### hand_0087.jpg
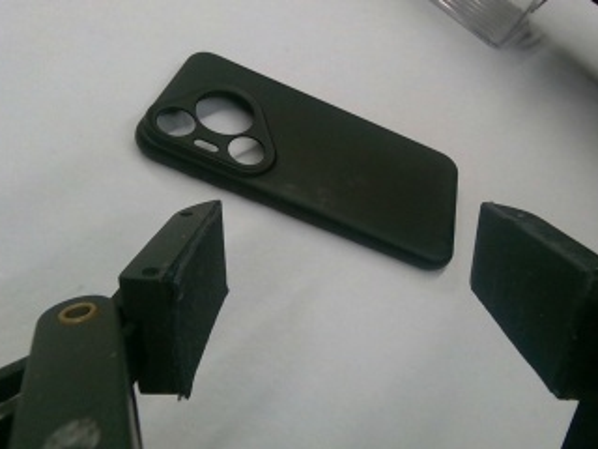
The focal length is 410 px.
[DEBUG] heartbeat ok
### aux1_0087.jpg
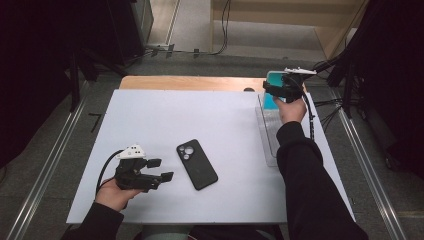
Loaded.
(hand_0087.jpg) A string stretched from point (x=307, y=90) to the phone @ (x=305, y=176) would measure 0.075 m.
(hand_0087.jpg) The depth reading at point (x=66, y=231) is 0.165 m.
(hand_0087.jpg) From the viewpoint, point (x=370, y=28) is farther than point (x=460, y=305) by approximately 0.102 m.
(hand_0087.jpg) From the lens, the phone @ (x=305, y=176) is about 0.199 m away.
